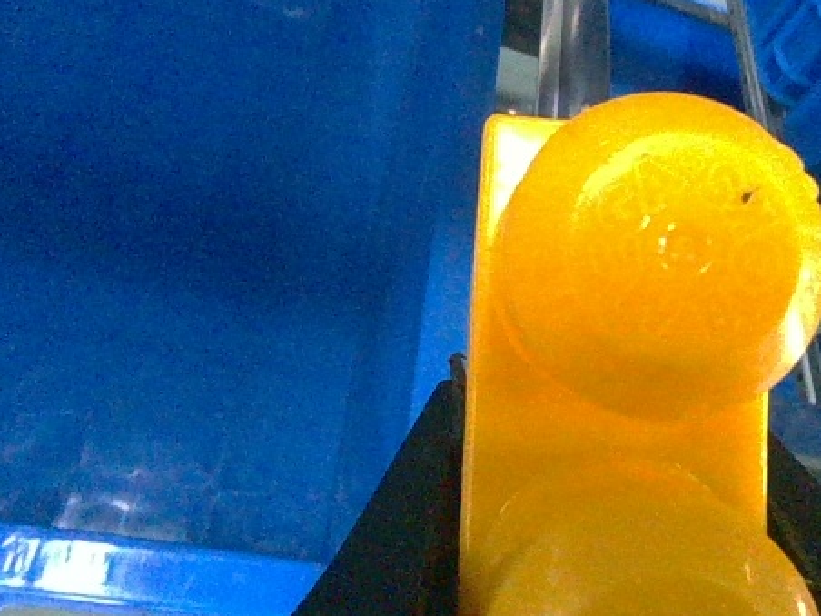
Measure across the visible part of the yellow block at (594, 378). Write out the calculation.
Real size ~ 2.8 cm
Opposite edges: (470, 378), (781, 379)
Size in pixels = sqrt((781 - 470)**2 + (379 - 378)**2) = 311 px
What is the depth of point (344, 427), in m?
0.364
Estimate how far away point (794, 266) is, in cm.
6.1
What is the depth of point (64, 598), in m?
0.181
